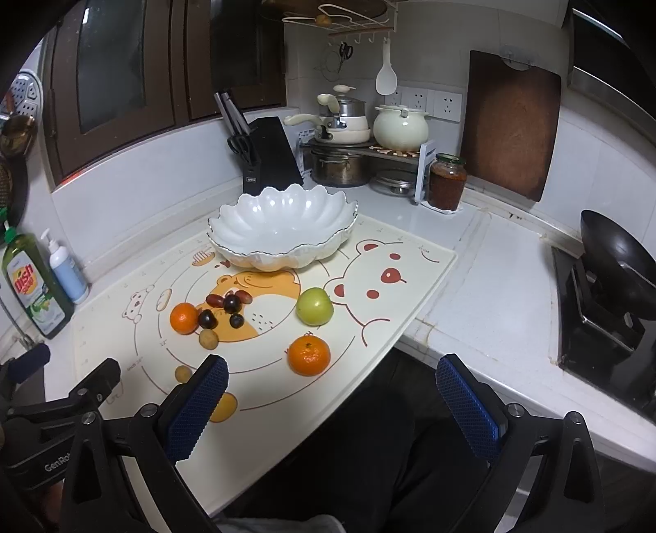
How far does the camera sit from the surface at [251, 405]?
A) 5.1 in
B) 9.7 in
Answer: B) 9.7 in
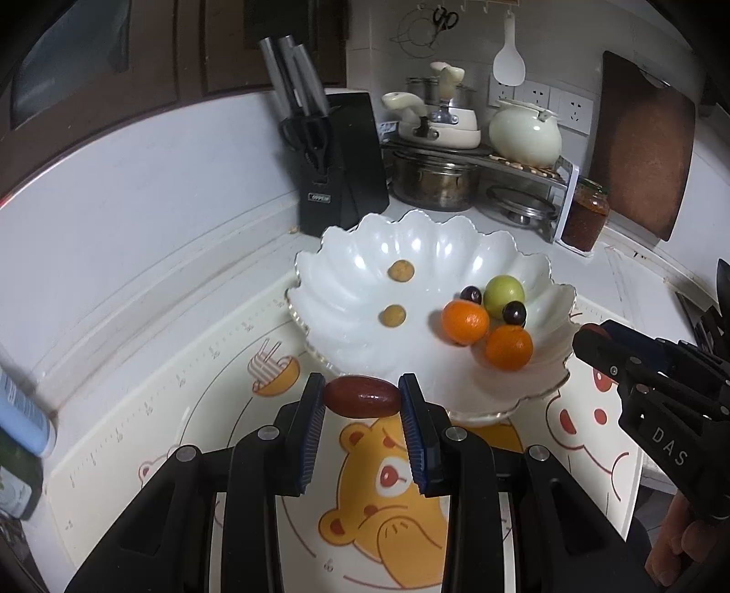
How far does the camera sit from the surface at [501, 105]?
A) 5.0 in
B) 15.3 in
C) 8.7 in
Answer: B) 15.3 in
